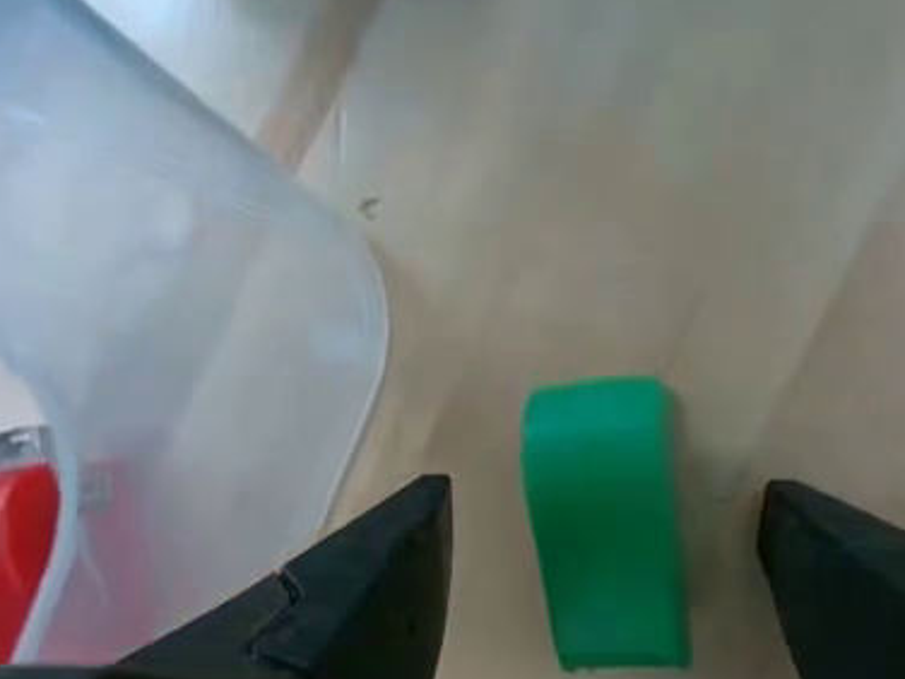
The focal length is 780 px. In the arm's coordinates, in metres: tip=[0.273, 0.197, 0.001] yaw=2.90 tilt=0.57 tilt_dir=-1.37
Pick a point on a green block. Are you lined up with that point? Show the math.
Green block: at (605, 523)
Where the gripper would land: (617, 528)
Gap right in the picture ≈ 0.002 m
Gap up in the picture ≈ 0.000 m
Picture right, in the arm's axes = (cos(yaw), sin(yaw)) = (cos(2.90), sin(2.90)) = (-0.971, 0.239)
Picture up, in the arm's axes = (-sin(yaw), cos(yaw)) = (-0.239, -0.971)
Move = gap right * picture right + gap up * picture up = 0.002 * (-0.971, 0.239) + 0.000 * (-0.239, -0.971) = (-0.002, 0.000) m
Target = tip + move = (0.273, 0.197) + (-0.002, 0.000) = (0.271, 0.197) m
Distance to move = sqrt((-0.002)^2 + 0.000^2) = 0.002 m
Lined up (within 0.02 m)? 0.002 < 0.02, so yes
